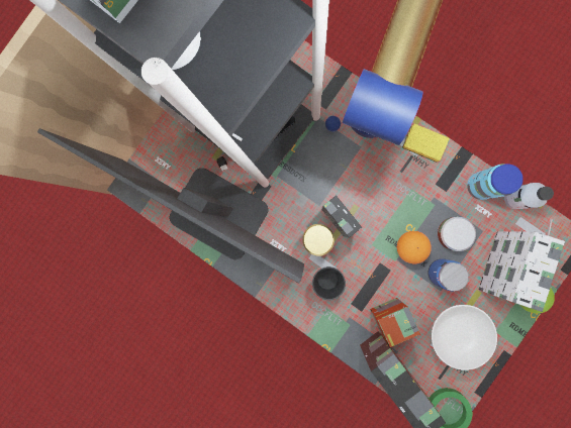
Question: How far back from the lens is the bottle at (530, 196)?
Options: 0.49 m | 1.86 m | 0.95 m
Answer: 0.95 m

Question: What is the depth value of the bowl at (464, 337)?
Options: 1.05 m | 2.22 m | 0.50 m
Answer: 1.05 m

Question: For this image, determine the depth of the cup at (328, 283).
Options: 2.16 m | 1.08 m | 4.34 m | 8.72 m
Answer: 1.08 m

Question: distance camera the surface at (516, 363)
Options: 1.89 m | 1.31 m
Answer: 1.89 m

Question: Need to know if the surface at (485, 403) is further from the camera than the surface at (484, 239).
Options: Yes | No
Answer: Yes

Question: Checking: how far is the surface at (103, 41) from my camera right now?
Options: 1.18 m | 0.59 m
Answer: 0.59 m

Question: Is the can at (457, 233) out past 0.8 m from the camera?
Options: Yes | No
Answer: Yes

